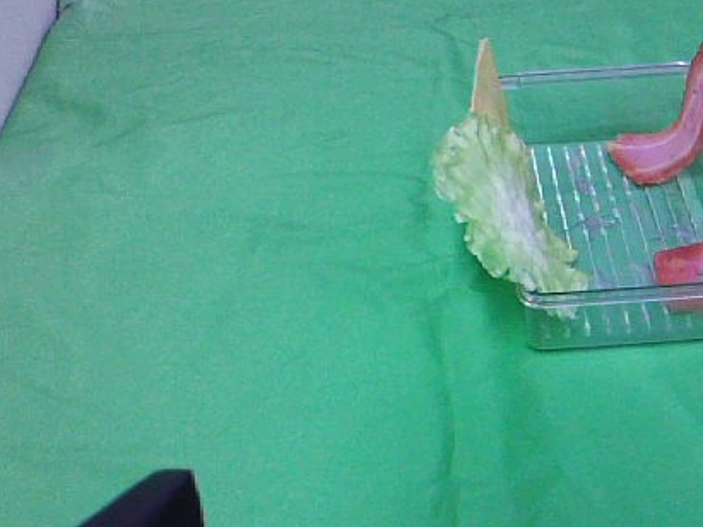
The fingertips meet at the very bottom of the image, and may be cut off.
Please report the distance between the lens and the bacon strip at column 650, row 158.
21.2 inches from the camera.
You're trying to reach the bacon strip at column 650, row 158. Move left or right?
Should be right.
